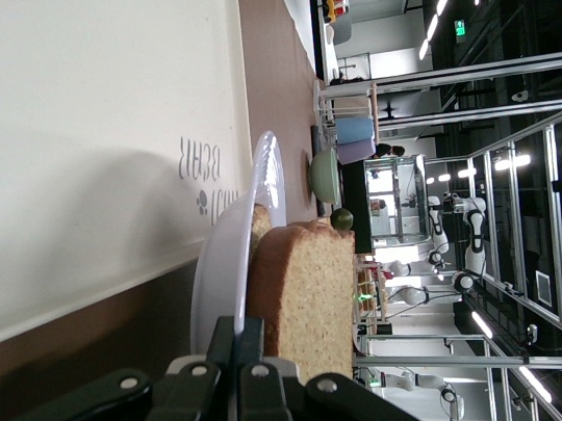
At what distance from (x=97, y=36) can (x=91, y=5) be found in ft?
0.048

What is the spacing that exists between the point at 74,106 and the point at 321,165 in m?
0.768

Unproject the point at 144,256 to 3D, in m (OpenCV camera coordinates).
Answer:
(-0.075, 0.025, 0.219)

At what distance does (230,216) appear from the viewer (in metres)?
0.187

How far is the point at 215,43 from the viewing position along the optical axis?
0.363m

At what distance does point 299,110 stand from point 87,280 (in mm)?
736

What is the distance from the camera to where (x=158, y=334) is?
22.7 centimetres

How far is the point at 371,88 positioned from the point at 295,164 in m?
0.511

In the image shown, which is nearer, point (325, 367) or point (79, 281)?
point (79, 281)

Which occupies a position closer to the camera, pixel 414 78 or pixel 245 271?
pixel 245 271

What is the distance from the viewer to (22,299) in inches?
5.46

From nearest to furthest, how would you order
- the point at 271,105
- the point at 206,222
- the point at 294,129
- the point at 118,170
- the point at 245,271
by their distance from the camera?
the point at 245,271 → the point at 118,170 → the point at 206,222 → the point at 271,105 → the point at 294,129

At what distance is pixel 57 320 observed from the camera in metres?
0.156

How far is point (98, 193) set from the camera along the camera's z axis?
0.185 metres

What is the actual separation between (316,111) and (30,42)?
1033mm

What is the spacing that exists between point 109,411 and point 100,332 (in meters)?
0.089

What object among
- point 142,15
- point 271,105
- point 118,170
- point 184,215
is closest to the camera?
point 118,170

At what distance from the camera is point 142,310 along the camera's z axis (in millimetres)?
213

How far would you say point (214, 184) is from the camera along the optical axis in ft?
1.102

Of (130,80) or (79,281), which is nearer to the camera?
(79,281)

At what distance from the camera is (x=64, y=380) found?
0.156 m

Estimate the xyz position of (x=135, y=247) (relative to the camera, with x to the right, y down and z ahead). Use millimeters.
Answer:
(-77, 20, 212)

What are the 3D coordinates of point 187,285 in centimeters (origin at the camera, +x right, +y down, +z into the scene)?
(-6.2, 5.0, 26.8)
